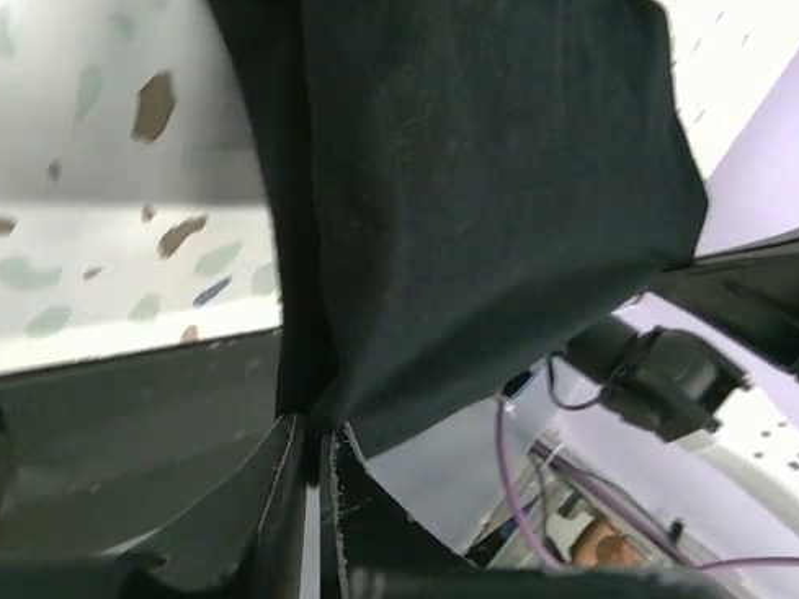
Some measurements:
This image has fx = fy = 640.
Question: Does the end effector need a leftward or rightward shift to align with the cloth near 484,180?
[a] right
[b] left
Answer: a

Question: how far till the fingertips are even with the cloth near 484,180
[a] 15.9 cm
[b] 10.5 cm
[c] 24.2 cm
[d] 36.7 cm
Answer: b

